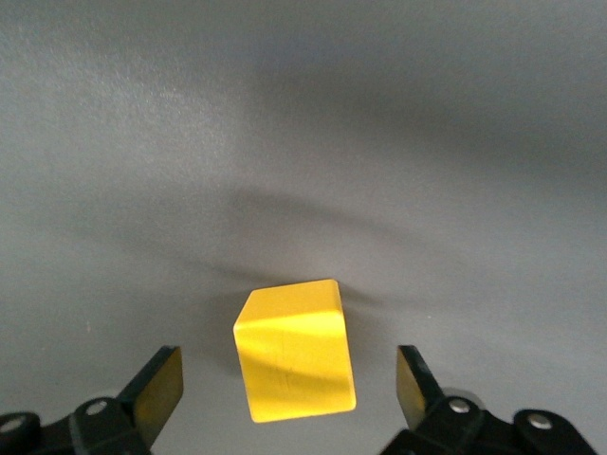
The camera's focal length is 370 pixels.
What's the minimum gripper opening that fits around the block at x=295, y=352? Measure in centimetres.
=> About 4.7cm.
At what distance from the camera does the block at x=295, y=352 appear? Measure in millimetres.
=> About 158mm.
